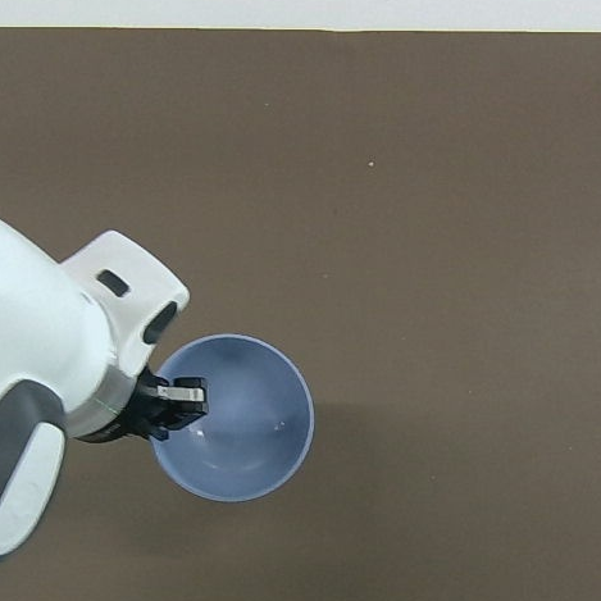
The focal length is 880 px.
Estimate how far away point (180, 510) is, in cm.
84.8
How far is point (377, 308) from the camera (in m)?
0.87
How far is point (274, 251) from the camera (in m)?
0.88
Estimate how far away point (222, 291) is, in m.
0.88
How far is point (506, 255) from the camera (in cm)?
87.7
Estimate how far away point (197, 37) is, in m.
0.89
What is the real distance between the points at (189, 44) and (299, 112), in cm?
13.1
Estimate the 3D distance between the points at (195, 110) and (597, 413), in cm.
50.3
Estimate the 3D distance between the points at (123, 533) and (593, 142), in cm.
60.8
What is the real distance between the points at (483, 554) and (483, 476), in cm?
7.5
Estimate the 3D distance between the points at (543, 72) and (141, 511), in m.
0.60
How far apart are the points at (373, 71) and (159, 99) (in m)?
0.22
